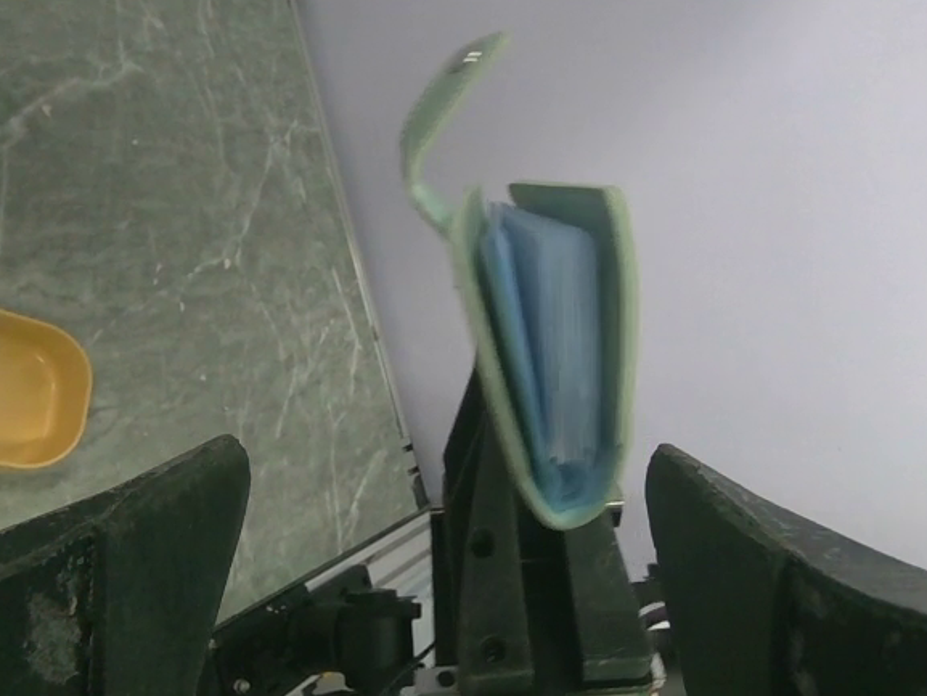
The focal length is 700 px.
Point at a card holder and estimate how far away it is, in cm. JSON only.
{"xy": [543, 253], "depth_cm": 14.3}
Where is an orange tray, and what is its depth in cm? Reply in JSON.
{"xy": [32, 421], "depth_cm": 49.9}
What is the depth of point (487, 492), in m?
0.23
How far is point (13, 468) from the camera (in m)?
0.45
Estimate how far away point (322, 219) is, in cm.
82.3
